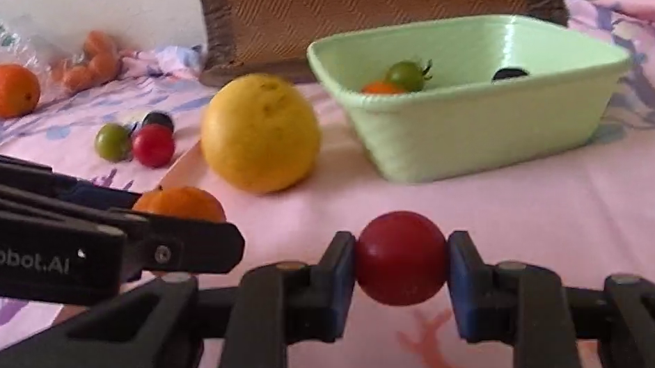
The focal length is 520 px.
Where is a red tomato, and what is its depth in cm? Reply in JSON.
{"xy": [401, 257], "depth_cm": 12.5}
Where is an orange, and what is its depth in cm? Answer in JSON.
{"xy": [12, 90], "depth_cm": 44.6}
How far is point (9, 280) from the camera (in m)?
0.087
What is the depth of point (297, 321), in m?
0.092
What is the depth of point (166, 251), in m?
0.144
